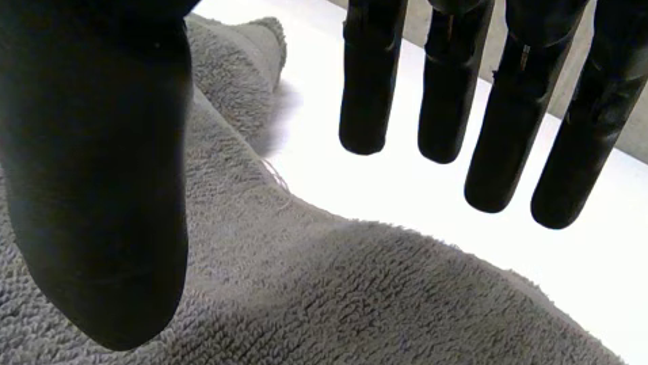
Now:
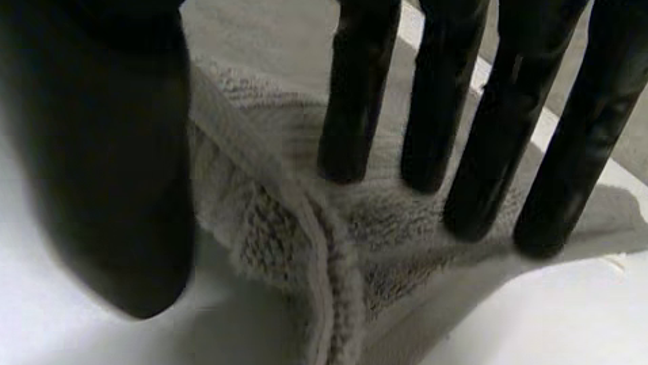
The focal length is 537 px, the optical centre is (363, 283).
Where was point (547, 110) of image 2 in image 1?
out of view
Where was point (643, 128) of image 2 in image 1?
out of view
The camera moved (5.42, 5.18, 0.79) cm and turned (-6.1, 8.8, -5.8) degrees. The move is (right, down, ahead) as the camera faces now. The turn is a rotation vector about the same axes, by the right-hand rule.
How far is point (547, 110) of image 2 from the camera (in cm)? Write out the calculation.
Same point in image 1: out of view, so can't triangulate
Depth ≈ 57.8 cm
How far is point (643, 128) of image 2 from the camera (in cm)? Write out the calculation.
Same point in image 1: out of view, so can't triangulate
Depth ≈ 54.5 cm
